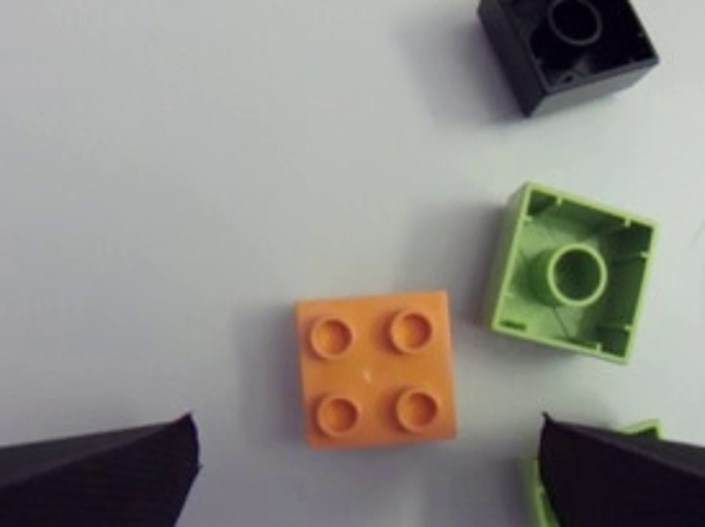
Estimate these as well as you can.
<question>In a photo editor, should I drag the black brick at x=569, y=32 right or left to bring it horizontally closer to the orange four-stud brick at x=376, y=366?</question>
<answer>Left</answer>
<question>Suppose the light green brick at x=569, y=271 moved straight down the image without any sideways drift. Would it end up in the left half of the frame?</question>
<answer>No</answer>
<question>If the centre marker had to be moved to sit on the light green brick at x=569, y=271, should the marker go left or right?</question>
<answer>Right</answer>
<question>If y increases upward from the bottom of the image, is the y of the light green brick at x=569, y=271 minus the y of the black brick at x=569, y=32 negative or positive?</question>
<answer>Negative</answer>
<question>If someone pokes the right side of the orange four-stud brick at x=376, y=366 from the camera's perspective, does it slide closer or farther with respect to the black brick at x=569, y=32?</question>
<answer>Farther</answer>
